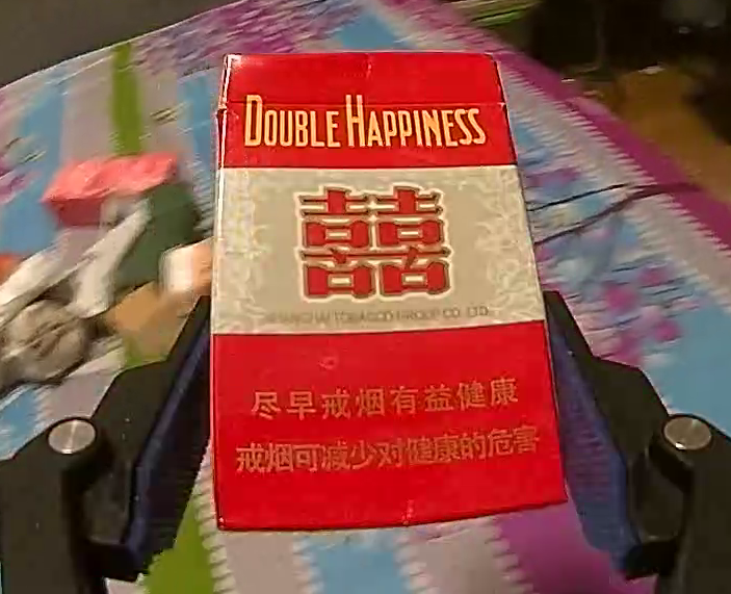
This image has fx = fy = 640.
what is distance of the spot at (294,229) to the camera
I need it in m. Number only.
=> 0.106
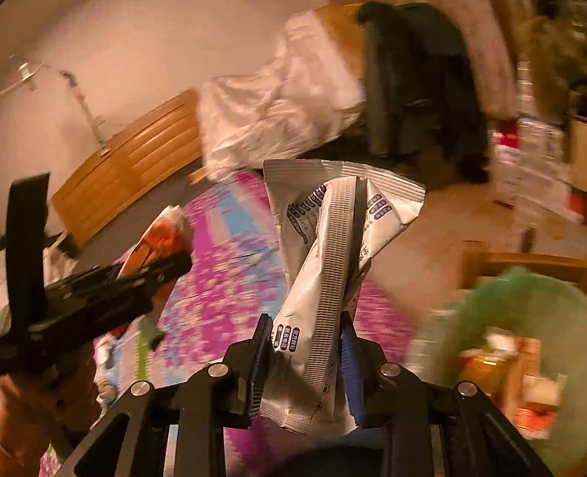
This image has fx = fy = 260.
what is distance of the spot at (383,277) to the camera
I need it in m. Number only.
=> 1.036
